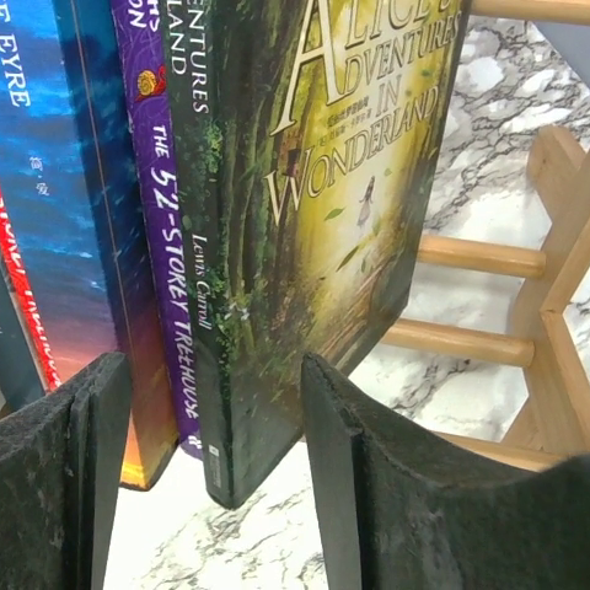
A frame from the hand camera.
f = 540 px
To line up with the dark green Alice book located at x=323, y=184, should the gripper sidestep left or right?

right

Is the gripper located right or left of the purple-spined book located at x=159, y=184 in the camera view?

right

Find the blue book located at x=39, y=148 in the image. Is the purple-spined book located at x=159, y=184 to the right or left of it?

right

